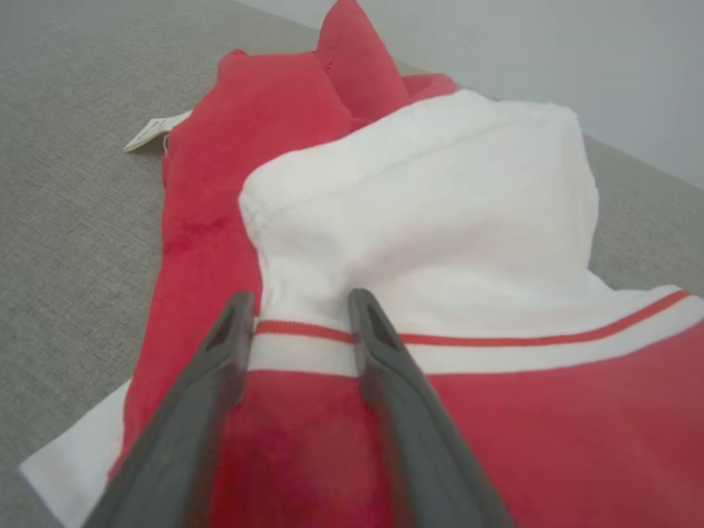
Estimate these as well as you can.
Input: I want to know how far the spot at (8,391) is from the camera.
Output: 3.7 in.
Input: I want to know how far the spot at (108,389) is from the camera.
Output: 4.0 in.
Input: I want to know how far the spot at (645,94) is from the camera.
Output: 16.0 in.
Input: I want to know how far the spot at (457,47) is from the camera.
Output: 17.4 in.
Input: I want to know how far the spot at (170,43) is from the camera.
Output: 9.0 in.
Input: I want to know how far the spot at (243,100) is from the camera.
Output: 6.3 in.
